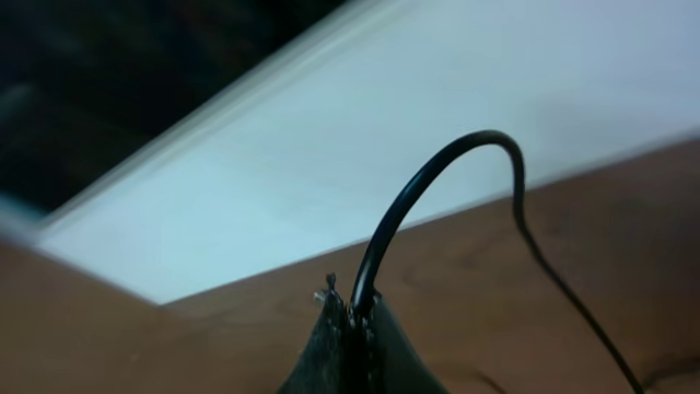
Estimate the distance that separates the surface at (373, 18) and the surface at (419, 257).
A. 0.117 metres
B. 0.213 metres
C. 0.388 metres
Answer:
C
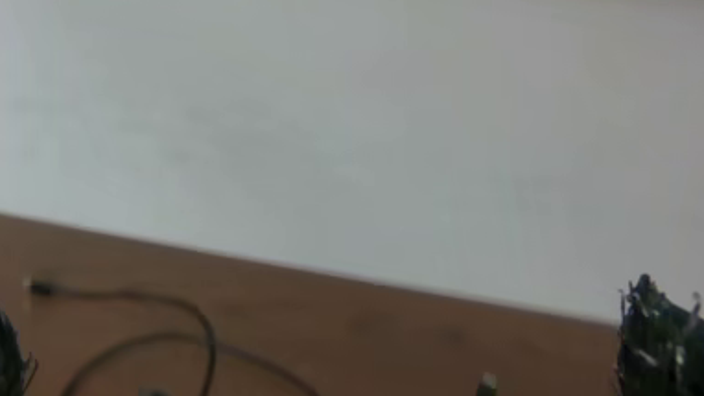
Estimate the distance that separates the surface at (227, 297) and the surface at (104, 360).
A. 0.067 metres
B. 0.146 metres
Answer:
B
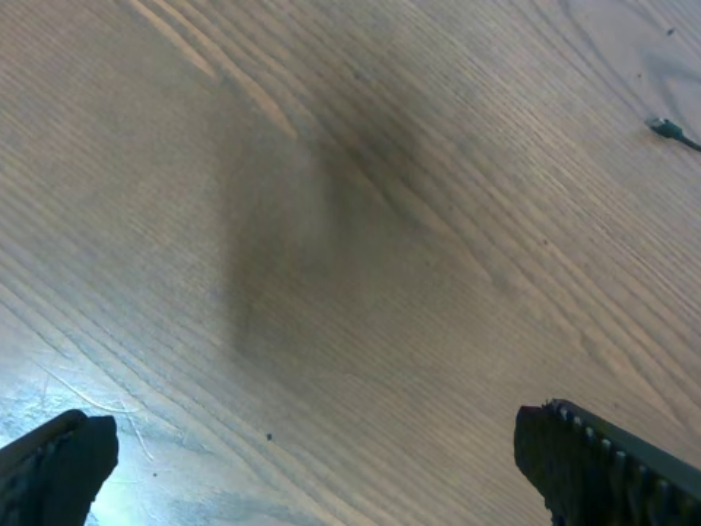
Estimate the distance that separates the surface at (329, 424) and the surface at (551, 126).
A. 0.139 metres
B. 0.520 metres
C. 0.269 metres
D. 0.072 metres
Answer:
C
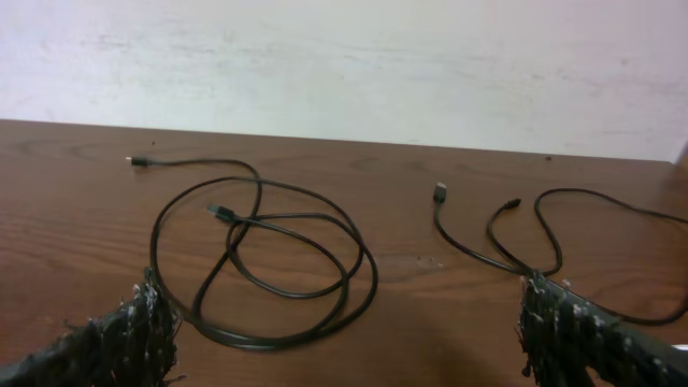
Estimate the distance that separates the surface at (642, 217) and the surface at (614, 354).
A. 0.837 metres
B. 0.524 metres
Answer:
B
